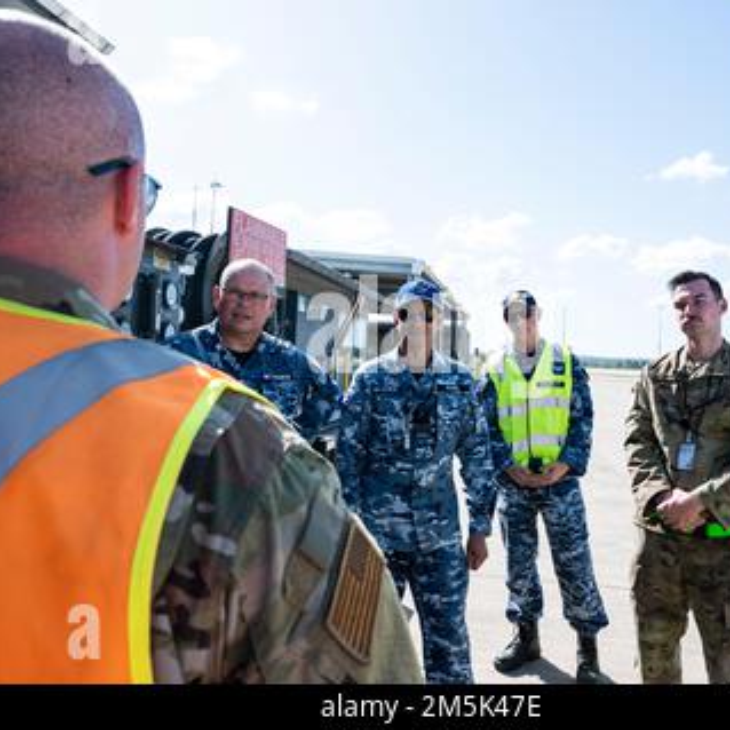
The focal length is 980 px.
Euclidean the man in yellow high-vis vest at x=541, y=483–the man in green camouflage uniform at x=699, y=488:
0.95 m
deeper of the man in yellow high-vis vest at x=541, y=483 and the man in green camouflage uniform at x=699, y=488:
The man in yellow high-vis vest
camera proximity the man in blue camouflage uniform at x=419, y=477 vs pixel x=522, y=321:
The man in blue camouflage uniform at x=419, y=477
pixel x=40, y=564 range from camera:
1.51 m
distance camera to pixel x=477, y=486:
3.69 m
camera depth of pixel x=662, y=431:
3.50 m
